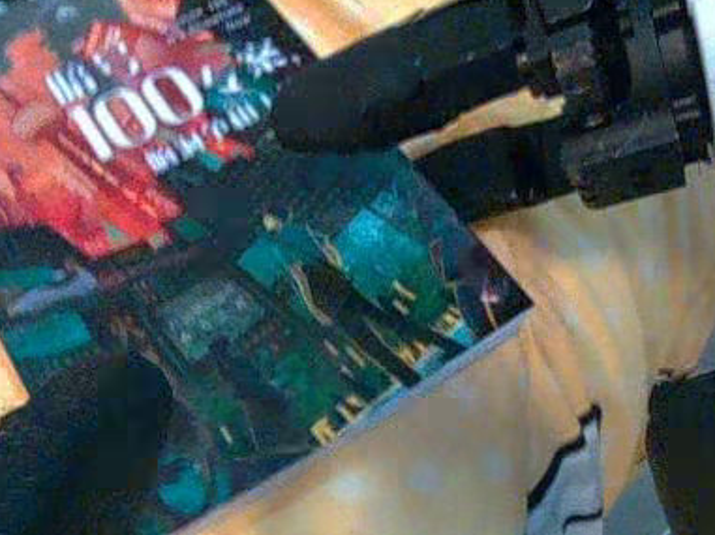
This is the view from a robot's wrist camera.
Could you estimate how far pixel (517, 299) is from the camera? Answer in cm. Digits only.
25.2
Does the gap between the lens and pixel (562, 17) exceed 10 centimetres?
Yes
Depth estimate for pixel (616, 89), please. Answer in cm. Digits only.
18.8
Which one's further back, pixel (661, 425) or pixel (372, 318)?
pixel (372, 318)
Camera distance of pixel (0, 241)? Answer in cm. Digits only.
24.5
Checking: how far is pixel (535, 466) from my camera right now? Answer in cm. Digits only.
25.8
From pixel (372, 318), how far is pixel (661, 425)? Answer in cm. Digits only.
15.0
